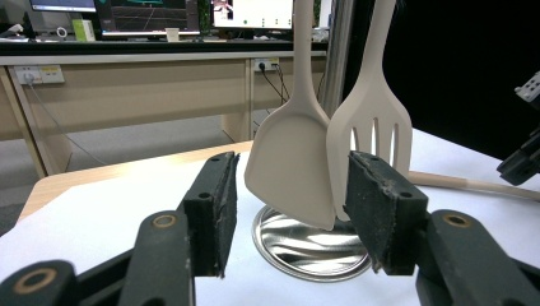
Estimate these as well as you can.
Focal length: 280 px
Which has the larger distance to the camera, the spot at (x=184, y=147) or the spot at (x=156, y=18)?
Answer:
spot at (x=184, y=147)
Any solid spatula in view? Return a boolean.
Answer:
True
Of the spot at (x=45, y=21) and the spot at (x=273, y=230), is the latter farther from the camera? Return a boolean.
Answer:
False
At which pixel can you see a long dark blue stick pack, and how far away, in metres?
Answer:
Not found.
